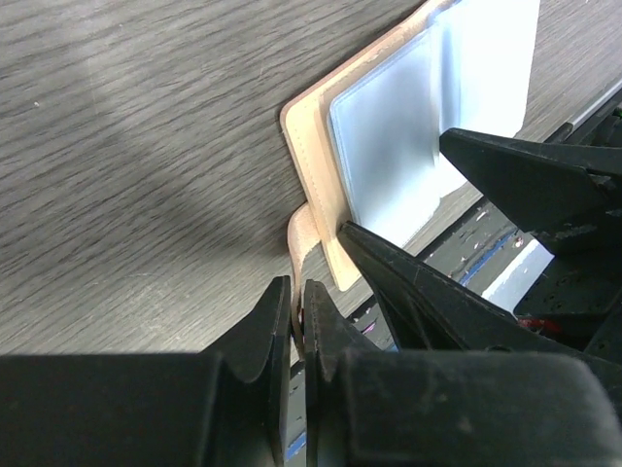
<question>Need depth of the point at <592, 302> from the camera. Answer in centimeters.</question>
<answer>15.3 cm</answer>
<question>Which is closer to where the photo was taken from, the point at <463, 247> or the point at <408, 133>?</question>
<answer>the point at <408, 133></answer>
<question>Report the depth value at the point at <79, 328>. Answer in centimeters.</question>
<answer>11.8 cm</answer>
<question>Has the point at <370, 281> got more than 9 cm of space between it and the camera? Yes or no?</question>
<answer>yes</answer>
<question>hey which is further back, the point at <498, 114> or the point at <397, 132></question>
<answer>the point at <498, 114></answer>
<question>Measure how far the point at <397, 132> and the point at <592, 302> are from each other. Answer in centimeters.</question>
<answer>9.6 cm</answer>
